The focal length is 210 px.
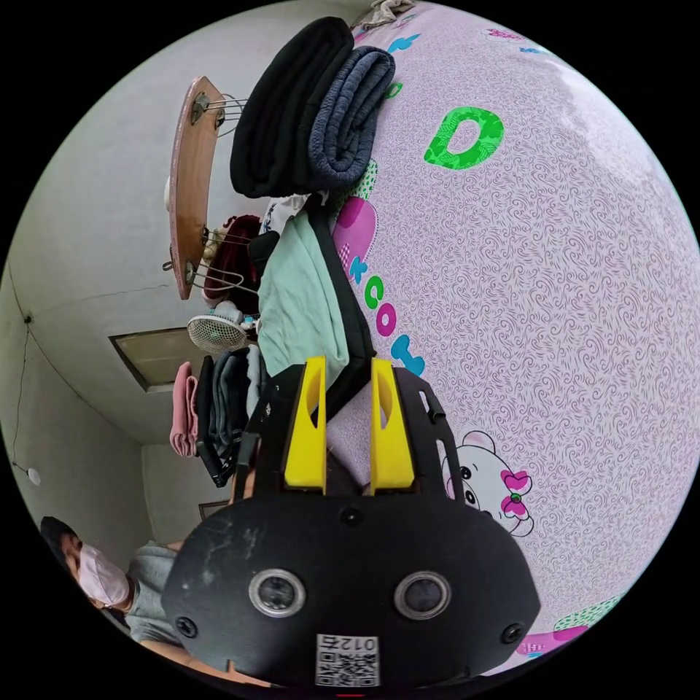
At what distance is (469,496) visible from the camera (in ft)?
1.043

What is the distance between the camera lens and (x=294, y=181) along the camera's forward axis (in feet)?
1.532

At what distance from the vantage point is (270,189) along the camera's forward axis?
1.515 ft

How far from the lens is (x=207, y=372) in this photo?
105.7 centimetres

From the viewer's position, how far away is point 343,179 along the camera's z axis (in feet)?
1.550
